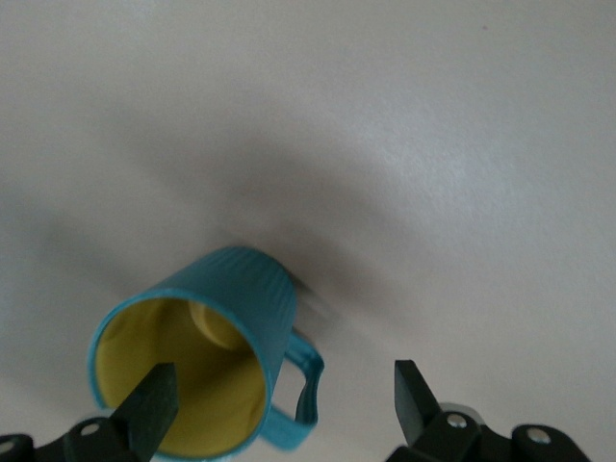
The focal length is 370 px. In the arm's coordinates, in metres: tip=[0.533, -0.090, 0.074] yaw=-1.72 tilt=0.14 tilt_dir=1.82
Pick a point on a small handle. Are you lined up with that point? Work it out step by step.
Small handle: pixel (305, 383)
Spot straight below the gripper: (307, 305)
Gap right in the picture ≈ -0.002 m
Gap up in the picture ≈ -0.054 m
Picture right, in the arm's axes = (cos(yaw), sin(yaw)) = (cos(-1.72), sin(-1.72)) = (-0.149, -0.989)
Picture up, in the arm's axes = (-sin(yaw), cos(yaw)) = (0.989, -0.149)
Move = gap right · picture right + gap up · picture up = -0.002 · (-0.149, -0.989) + (-0.054) · (0.989, -0.149) = (-0.053, 0.010) m
Target = tip + move = (0.533, -0.090) + (-0.053, 0.010) = (0.480, -0.080) m
Length of the move = √((-0.053)² + 0.010²) = 0.054 m
Lined up (within 0.02 m)? 0.054 ≥ 0.02, so no
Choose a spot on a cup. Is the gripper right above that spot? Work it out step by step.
Cup: pixel (241, 290)
Spot straight below the gripper: (307, 305)
Gap right in the picture ≈ -0.024 m
Gap up in the picture ≈ 0.030 m
Picture right, in the arm's axes = (cos(yaw), sin(yaw)) = (cos(-1.72), sin(-1.72)) = (-0.149, -0.989)
Picture up, in the arm's axes = (-sin(yaw), cos(yaw)) = (0.989, -0.149)
Move = gap right · picture right + gap up · picture up = -0.024 · (-0.149, -0.989) + 0.030 · (0.989, -0.149) = (0.033, 0.019) m
Target = tip + move = (0.533, -0.090) + (0.033, 0.019) = (0.566, -0.071) m
Length of the move = √(0.033² + 0.019²) = 0.038 m
Lined up (within 0.02 m)? 0.038 ≥ 0.02, so no
